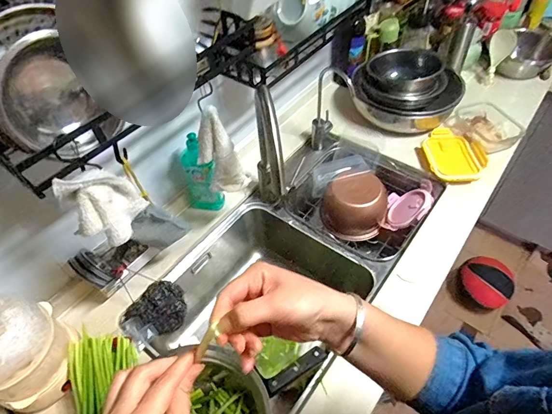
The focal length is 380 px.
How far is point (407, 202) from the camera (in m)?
0.94
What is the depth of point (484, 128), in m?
1.02
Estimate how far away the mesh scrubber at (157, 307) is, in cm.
78.2
